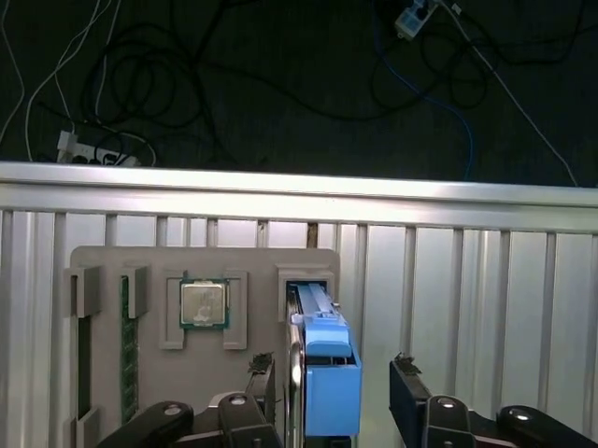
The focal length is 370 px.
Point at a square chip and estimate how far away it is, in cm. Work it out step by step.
Location: (204, 303)
Edges: (203, 280), (205, 326)
Size in the image = √((205 − 203)² + (326 − 280)²) = 46 px
True size ≈ 3.5 cm
Depth = focal length × true size / size in the image = 370 × 3.5 / 46 = 28.2 cm
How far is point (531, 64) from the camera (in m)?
1.104
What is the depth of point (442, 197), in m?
0.297
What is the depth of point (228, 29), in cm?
106.7
